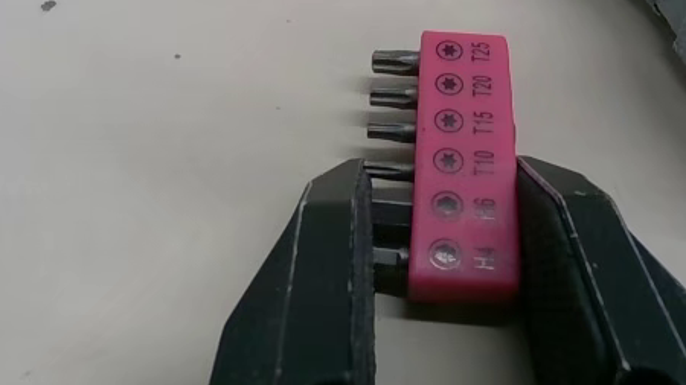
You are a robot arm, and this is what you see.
The width of the dimpled pink rubber handle at pixel (467,222) is 16 millimeters.
From where the picture was taken, the dimpled pink rubber handle at pixel (467,222) is about 87 millimeters away.
